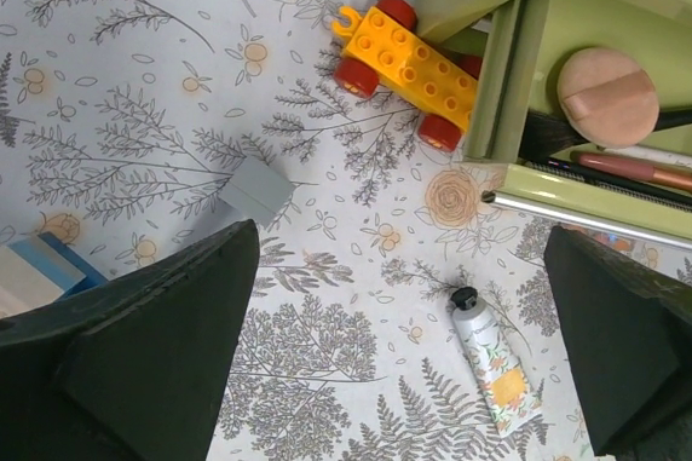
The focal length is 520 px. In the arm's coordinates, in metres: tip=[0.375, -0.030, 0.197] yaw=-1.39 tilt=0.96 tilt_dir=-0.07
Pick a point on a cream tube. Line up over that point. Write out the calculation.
Cream tube: at (514, 403)
Where the gripper would land: (305, 217)
Offset right in the picture ≈ 0.146 m
Offset up in the picture ≈ -0.132 m
Picture right, in the arm's axes = (cos(yaw), sin(yaw)) = (cos(-1.39), sin(-1.39)) = (0.180, -0.984)
Picture up, in the arm's axes = (-sin(yaw), cos(yaw)) = (0.984, 0.180)
Move = offset right × picture right + offset up × picture up = 0.146 × (0.180, -0.984) + (-0.132) × (0.984, 0.180) = (-0.104, -0.167) m
New position = tip + move = (0.375, -0.030) + (-0.104, -0.167) = (0.271, -0.197) m
Distance to move = √((-0.104)² + (-0.167)²) = 0.197 m
Lined up before the move (within 0.02 m)? 0.197 ≥ 0.02, so no
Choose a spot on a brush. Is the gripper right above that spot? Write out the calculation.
Brush: at (551, 134)
Where the gripper would land: (305, 217)
Offset right in the picture ≈ 0.113 m
Offset up in the picture ≈ 0.044 m
Picture right, in the arm's axes = (cos(yaw), sin(yaw)) = (cos(-1.39), sin(-1.39)) = (0.180, -0.984)
Picture up, in the arm's axes = (-sin(yaw), cos(yaw)) = (0.984, 0.180)
Move = offset right × picture right + offset up × picture up = 0.113 × (0.180, -0.984) + 0.044 × (0.984, 0.180) = (0.064, -0.103) m
New position = tip + move = (0.375, -0.030) + (0.064, -0.103) = (0.439, -0.133) m
Distance to move = √(0.064² + (-0.103)²) = 0.121 m
Lined up (within 0.02 m)? 0.121 ≥ 0.02, so no
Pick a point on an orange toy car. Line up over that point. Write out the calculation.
Orange toy car: at (390, 61)
Where the gripper would land: (305, 217)
Offset right in the picture ≈ 0.045 m
Offset up in the picture ≈ 0.094 m
Picture right, in the arm's axes = (cos(yaw), sin(yaw)) = (cos(-1.39), sin(-1.39)) = (0.180, -0.984)
Picture up, in the arm's axes = (-sin(yaw), cos(yaw)) = (0.984, 0.180)
Move = offset right × picture right + offset up × picture up = 0.045 × (0.180, -0.984) + 0.094 × (0.984, 0.180) = (0.101, -0.027) m
New position = tip + move = (0.375, -0.030) + (0.101, -0.027) = (0.476, -0.057) m
Distance to move = √(0.101² + (-0.027)²) = 0.105 m
Lined up before the move (within 0.02 m)? 0.105 ≥ 0.02, so no
